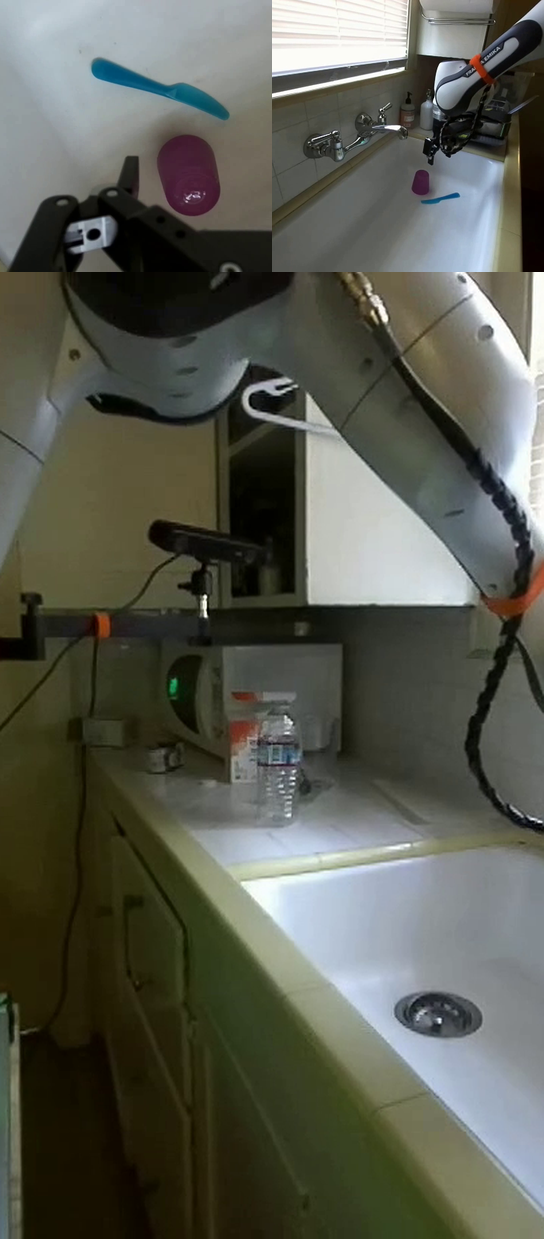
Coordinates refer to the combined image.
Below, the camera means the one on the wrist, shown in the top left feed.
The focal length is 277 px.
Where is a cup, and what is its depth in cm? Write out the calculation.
Location: (189, 175)
Edge pixels: (162, 182), (216, 168)
Span in pixels = √((216 − 162)² + (182 − 168)²) = 56 px
Real span ≈ 6.3 cm
Distance = focal length × real span ÷ span in pixels = 277 × 6.3 ÷ 56 = 31.2 cm
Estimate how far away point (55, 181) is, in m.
0.32
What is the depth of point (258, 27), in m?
0.32
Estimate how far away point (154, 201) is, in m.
0.39
